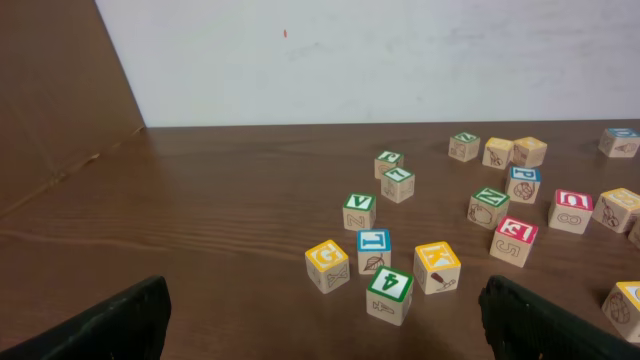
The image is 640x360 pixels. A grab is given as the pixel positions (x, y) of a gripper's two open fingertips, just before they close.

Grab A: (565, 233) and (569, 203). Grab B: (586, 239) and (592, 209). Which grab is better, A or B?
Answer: A

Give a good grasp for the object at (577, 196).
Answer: [[536, 210], [598, 224]]

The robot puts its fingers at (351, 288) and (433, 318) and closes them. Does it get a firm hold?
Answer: Yes

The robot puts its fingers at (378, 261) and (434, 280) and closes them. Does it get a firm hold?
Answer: No

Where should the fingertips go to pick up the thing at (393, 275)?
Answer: [[362, 289], [421, 313]]

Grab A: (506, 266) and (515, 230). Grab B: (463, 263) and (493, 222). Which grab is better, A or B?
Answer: A

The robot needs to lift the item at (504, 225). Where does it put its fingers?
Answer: [[483, 236], [543, 259]]

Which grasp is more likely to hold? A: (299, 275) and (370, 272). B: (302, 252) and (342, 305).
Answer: B

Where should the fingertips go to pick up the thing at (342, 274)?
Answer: [[300, 255], [356, 296]]

